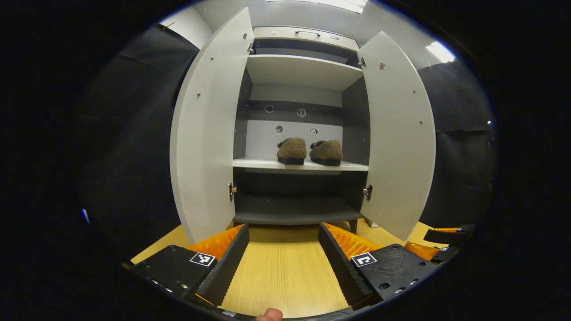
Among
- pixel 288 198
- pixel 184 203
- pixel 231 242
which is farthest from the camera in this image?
pixel 288 198

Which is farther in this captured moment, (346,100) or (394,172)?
(346,100)

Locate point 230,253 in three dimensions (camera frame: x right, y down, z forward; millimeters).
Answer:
(-43, 81, 85)

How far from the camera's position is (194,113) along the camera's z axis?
174 millimetres

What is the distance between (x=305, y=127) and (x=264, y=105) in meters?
0.232

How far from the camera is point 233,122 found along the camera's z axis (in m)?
0.373

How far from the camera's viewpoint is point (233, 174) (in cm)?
41.7

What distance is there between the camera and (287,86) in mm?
619

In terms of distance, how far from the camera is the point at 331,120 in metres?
0.665

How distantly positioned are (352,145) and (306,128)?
0.780ft

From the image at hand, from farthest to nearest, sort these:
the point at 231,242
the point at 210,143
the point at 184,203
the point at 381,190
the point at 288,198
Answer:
1. the point at 288,198
2. the point at 381,190
3. the point at 210,143
4. the point at 184,203
5. the point at 231,242

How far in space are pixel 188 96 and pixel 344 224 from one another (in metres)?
0.684

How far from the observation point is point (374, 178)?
394 millimetres

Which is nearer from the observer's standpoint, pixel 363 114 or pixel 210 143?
pixel 210 143

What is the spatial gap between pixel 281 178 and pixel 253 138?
25.1 centimetres

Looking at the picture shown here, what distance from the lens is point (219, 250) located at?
8.4 cm

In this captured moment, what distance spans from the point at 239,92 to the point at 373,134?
48.9 cm

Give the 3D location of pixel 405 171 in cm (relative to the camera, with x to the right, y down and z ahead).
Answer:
(30.1, 2.7, 26.0)

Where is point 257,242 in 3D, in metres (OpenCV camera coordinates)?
(-0.095, 0.317, 0.417)

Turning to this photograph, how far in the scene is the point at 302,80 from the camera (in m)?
0.563

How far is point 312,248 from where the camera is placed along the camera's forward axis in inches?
15.17

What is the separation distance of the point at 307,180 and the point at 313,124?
311mm

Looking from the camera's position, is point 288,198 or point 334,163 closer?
point 334,163
